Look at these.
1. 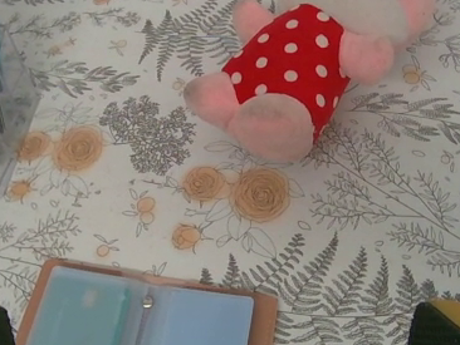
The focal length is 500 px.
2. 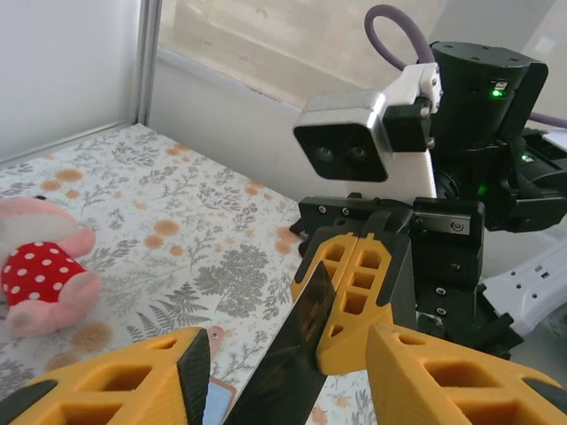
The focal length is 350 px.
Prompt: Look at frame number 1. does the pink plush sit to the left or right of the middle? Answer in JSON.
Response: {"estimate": "right"}

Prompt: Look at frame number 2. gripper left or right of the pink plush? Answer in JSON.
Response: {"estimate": "right"}

